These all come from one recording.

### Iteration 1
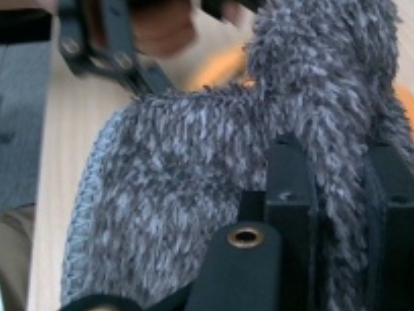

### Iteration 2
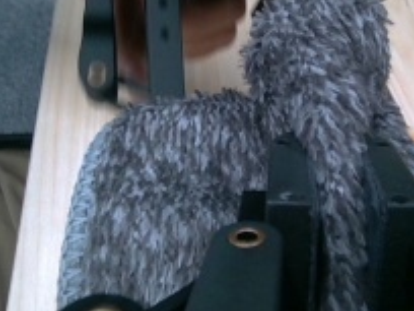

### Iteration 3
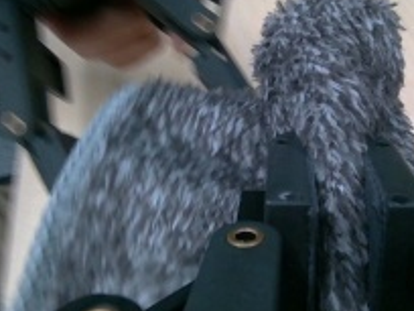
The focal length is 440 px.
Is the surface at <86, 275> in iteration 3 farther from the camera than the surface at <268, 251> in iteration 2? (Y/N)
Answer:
Y
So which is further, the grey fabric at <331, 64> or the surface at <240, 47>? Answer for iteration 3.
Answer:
The surface at <240, 47>
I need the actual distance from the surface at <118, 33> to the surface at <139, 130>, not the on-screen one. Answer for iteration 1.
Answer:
Roughly 3.9in
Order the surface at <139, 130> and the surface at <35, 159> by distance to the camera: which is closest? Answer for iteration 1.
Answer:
The surface at <139, 130>
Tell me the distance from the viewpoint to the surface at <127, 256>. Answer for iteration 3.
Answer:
Roughly 3.7in
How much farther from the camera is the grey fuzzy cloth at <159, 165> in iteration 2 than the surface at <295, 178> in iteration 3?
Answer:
1.0in
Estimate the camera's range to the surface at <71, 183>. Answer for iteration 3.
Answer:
Roughly 4.3in
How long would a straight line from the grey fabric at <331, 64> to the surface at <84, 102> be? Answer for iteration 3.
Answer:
Roughly 9.1in
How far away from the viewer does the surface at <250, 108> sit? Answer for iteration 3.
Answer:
Roughly 4.3in
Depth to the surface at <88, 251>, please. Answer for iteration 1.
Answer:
Roughly 3.9in
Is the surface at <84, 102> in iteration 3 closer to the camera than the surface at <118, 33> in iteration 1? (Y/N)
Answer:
N
